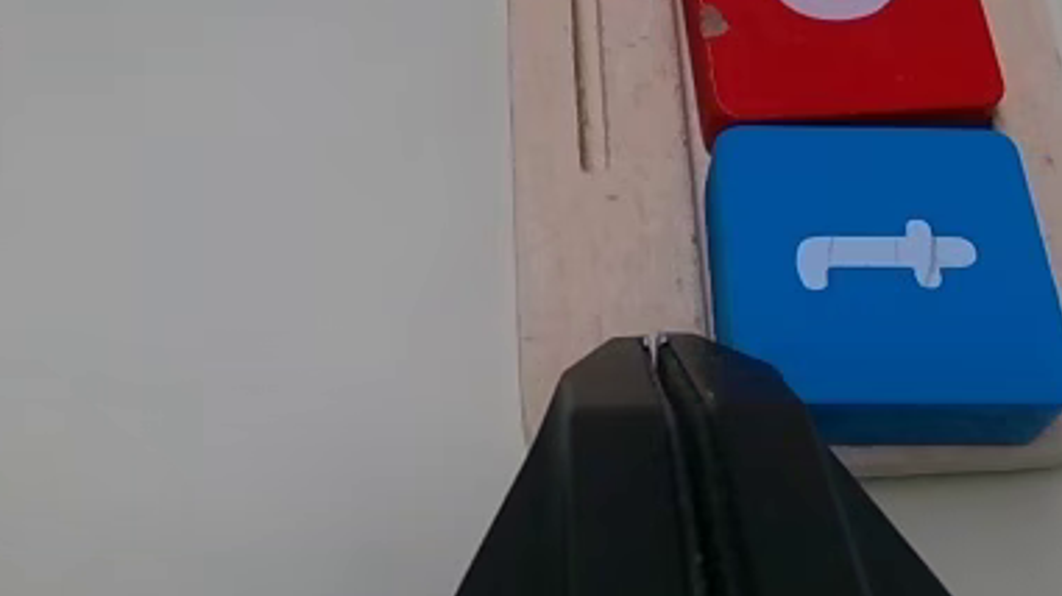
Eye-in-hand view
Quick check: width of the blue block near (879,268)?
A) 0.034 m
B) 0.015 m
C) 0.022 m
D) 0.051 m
A) 0.034 m

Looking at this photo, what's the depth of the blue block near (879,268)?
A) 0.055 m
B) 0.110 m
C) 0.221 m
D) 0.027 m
B) 0.110 m

